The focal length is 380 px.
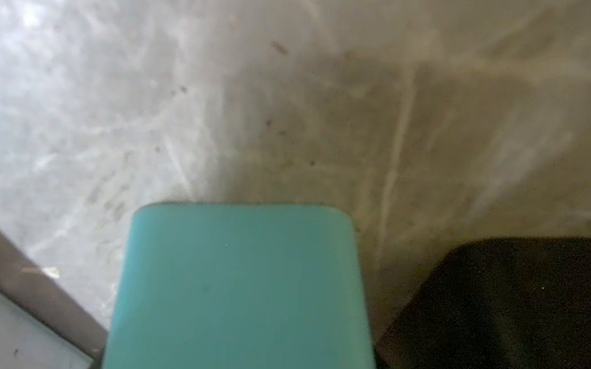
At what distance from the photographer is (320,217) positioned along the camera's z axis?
7.3cm

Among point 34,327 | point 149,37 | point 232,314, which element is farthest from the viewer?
point 34,327

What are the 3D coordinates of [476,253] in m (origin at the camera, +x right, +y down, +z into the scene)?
(0.036, 0.013, 0.088)

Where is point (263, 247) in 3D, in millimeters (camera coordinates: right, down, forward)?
(-6, 10, 69)

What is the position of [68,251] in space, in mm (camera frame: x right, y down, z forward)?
(-53, 15, 83)

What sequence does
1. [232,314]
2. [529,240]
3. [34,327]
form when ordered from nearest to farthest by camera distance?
[232,314], [529,240], [34,327]

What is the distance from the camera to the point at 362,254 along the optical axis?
0.09m

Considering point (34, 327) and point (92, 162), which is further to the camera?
point (34, 327)

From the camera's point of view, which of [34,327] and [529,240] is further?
[34,327]

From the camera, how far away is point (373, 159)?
6.5 centimetres

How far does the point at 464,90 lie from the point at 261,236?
0.04m

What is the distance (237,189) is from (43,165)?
0.111ft

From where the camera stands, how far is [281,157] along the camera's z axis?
0.06 meters

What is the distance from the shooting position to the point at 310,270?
0.07 metres

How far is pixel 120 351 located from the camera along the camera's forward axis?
63mm

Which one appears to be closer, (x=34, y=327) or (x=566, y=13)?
(x=566, y=13)

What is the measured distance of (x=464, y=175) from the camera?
70 mm

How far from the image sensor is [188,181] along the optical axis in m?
0.07

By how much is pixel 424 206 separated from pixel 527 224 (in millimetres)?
22

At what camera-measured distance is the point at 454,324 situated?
9.6 centimetres
